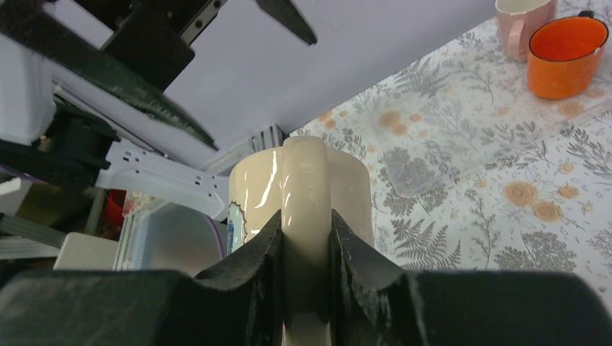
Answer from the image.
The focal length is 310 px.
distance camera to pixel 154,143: 82.3cm
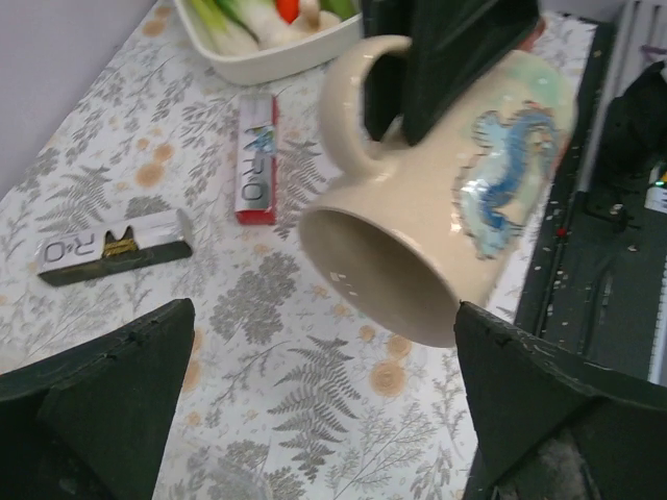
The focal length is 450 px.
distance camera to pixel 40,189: 63.1cm
